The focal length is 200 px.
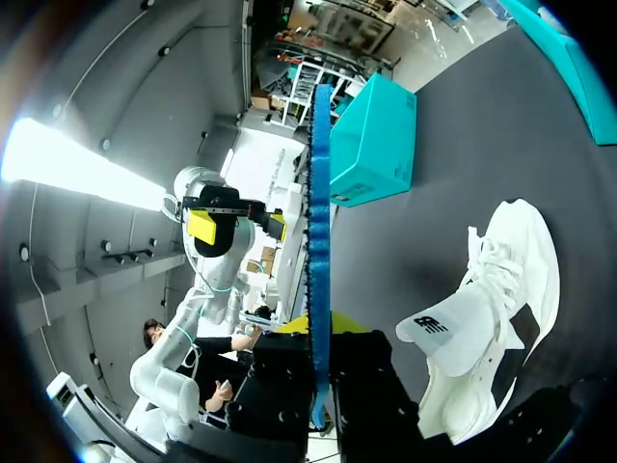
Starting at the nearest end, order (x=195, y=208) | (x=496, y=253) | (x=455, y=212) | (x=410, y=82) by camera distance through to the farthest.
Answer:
(x=496, y=253) → (x=195, y=208) → (x=455, y=212) → (x=410, y=82)

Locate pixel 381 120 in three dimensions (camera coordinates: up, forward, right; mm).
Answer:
(259, 382, 127)

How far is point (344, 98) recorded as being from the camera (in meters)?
3.209

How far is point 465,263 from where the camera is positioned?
0.239 meters

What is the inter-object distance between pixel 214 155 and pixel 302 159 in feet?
7.468

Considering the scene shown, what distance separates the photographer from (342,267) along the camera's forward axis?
0.660m

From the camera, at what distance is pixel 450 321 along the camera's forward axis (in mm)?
109

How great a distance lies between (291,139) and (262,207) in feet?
16.178

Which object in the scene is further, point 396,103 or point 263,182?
point 263,182

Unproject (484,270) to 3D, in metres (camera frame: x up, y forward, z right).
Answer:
(-0.028, 0.131, 0.137)

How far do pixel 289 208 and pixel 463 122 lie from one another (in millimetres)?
1875

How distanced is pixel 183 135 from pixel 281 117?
243.0cm

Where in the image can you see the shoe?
(496, 319)

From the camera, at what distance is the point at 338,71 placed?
2.450m

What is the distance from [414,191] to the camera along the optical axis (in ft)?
1.292

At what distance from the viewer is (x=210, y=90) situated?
3.085 metres

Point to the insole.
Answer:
(318,222)

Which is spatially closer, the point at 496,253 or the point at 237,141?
the point at 496,253

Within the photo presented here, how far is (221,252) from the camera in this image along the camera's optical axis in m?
0.294
